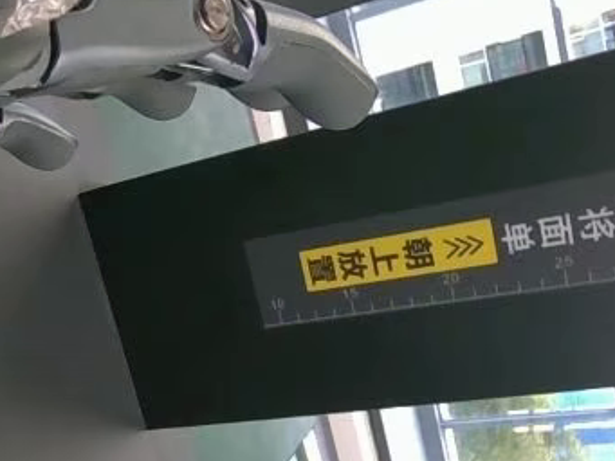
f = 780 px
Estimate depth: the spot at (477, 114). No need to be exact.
0.36 meters.

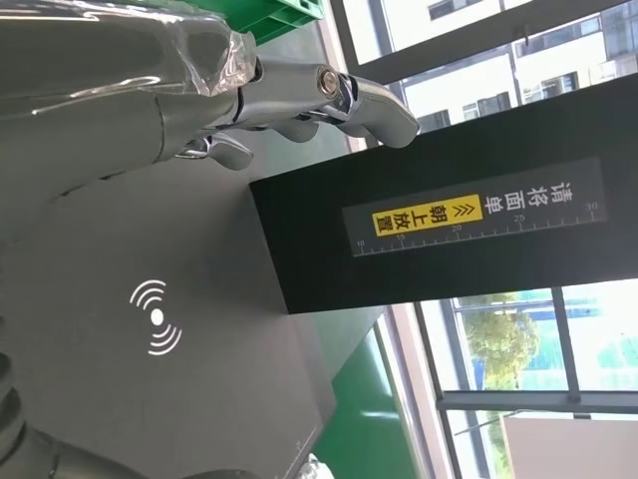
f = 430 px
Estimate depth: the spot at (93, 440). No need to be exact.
0.24 meters.

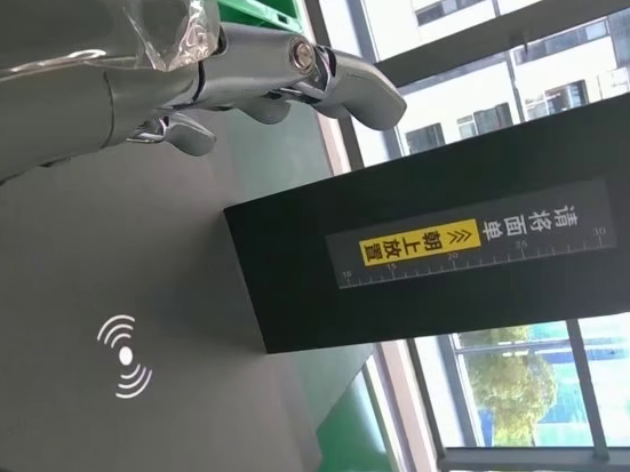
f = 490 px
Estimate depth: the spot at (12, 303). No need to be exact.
0.24 meters.

